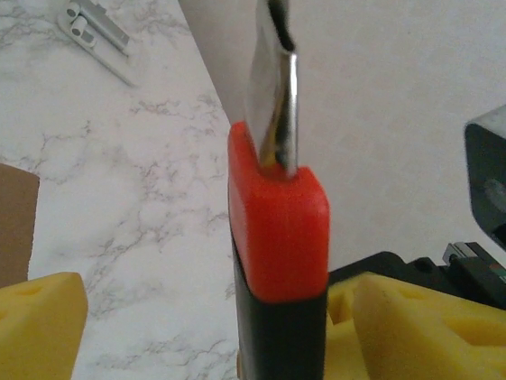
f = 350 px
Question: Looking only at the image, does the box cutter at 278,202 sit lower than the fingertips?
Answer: no

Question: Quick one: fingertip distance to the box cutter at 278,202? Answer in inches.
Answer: 2.0 in

